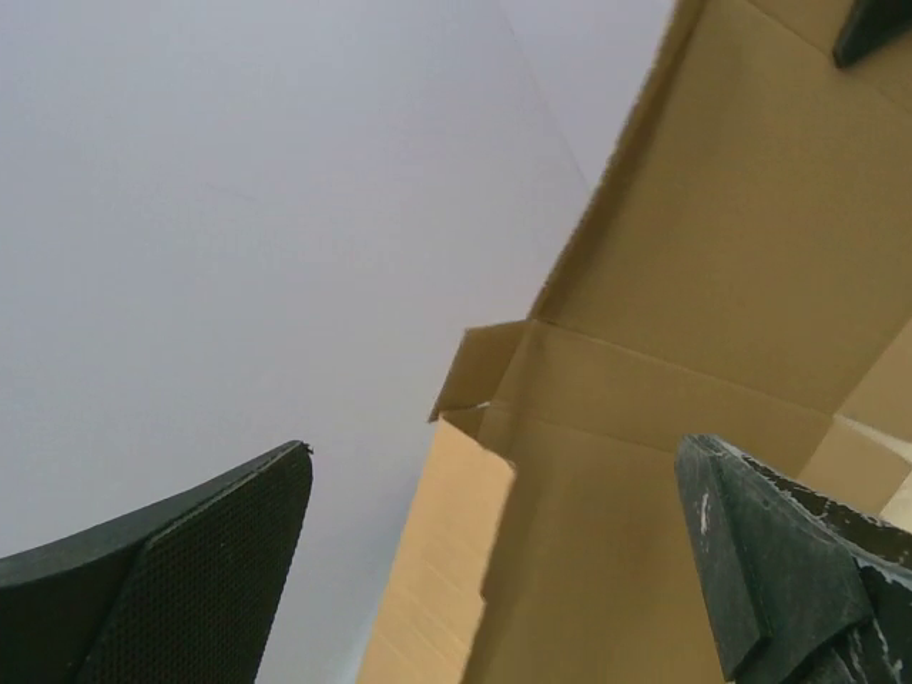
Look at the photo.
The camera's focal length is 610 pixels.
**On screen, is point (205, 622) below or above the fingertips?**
below

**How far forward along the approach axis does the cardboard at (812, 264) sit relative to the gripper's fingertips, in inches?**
7.9 inches

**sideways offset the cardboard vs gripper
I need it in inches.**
right by 6.9 inches

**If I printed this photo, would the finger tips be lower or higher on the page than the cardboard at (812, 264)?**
lower

